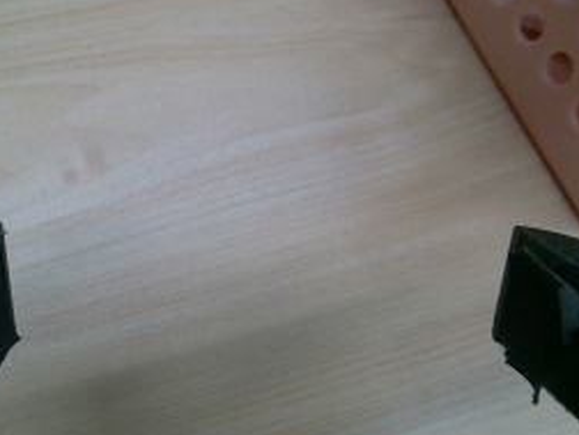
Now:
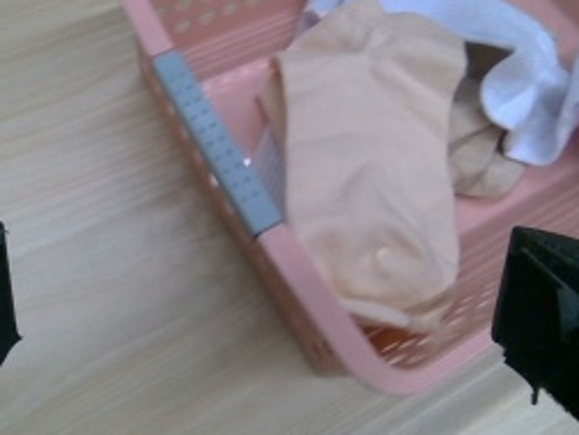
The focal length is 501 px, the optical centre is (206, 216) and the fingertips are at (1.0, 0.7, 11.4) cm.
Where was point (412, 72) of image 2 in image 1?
out of view
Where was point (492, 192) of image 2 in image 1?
out of view
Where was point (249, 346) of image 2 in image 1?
[474, 166]
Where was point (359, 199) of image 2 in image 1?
out of view
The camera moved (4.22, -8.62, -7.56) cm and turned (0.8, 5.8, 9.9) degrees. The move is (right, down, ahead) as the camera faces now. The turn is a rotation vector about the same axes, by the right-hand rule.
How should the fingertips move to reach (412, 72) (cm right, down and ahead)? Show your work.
In image 1: out of view, so can't triangulate
Estimated depth ≈ 24.1 cm
Right of the camera = (x − centre x) × depth / focal length = (412 − 206) × 24.1 / 501 = 9.9 cm
Down from the camera = (y − centre y) × depth / focal length = (72 − 216) × 24.1 / 501 = -6.9 cm
From the fingertips = (right, down, depth) − fingertips = (9.9, -6.9, 24.1) − (1.0, 0.7, 11.4) = (8.9, -7.6, 12.7) cm
Between the fingers? no
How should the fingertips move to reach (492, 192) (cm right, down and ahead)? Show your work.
In image 1: out of view, so can't triangulate
Estimated depth ≈ 25.9 cm
Right of the camera = (x − centre x) × depth / focal length = (492 − 206) × 25.9 / 501 = 14.8 cm
Down from the camera = (y − centre y) × depth / focal length = (192 − 216) × 25.9 / 501 = -1.2 cm
From the fingertips = (right, down, depth) − fingertips = (14.8, -1.2, 25.9) − (1.0, 0.7, 11.4) = (13.8, -1.9, 14.5) cm
Between the fingers? no
